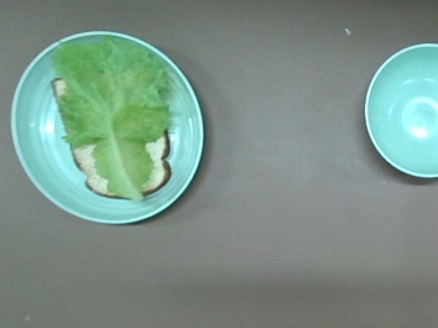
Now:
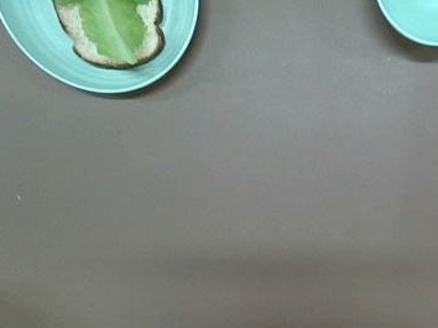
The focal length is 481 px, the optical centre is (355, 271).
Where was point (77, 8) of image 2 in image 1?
[91, 148]
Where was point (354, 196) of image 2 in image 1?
[353, 311]
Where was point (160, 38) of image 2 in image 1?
[166, 172]
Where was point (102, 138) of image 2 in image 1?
[109, 261]
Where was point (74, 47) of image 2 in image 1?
[87, 182]
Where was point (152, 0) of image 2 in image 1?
[160, 138]
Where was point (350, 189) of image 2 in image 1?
[349, 305]
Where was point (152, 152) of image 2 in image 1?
[157, 273]
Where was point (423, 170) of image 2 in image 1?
[420, 285]
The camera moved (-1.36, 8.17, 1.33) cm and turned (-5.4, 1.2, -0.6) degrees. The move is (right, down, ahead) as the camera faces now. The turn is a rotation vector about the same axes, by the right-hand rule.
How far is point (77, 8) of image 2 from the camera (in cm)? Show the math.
In image 1: (91, 148)
Lens distortion: small
Corrected for the turn = (91, 148) rotated by (5.4, -1.2, 0.6) degrees = (71, 94)
Disparity in y = 94 − 8 = 86 px
Pixels from centre = 94 − 271 = -177 px
Depth = (focal length × move down − pixels from centre × move ahead) ÷ disparity = (481 × 8.17 − (-177) × 1.33) ÷ 86 = (3929.77 − (-235.41)) ÷ 86 = 4165.18 ÷ 86 = 48.4 cm
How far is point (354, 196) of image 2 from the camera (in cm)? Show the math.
In image 1: (353, 311)
Lens distortion: small
Corrected for the turn = (353, 311) rotated by (5.4, -1.2, 0.6) degrees = (343, 266)
Disparity in y = 266 − 196 = 70 px
Pixels from centre = 266 − 271 = -5 px
Depth = (focal length × move down − pixels from centre × move ahead) ÷ disparity = (481 × 8.17 − (-5) × 1.33) ÷ 70 = (3929.77 − (-6.65)) ÷ 70 = 3936.42 ÷ 70 = 56.2 cm
